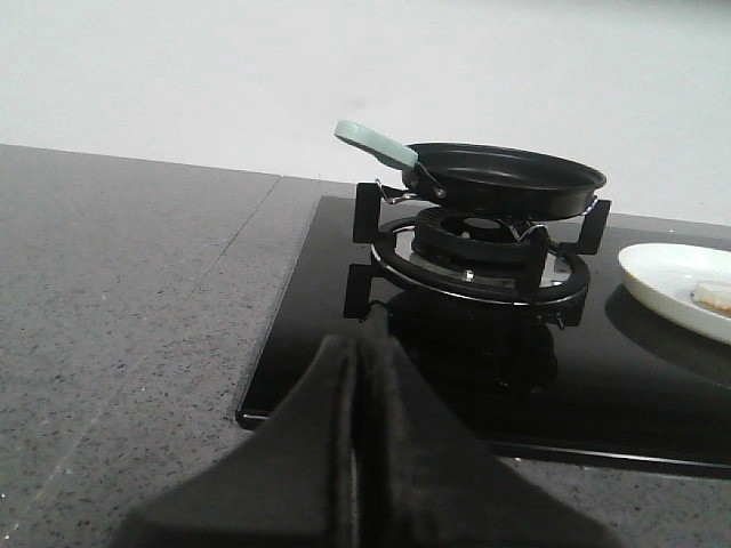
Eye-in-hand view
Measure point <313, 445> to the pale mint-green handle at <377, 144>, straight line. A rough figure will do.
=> Best guess: 0.30 m.
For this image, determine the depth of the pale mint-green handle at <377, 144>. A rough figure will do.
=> The depth is 0.35 m.
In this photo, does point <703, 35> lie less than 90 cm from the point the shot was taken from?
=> yes
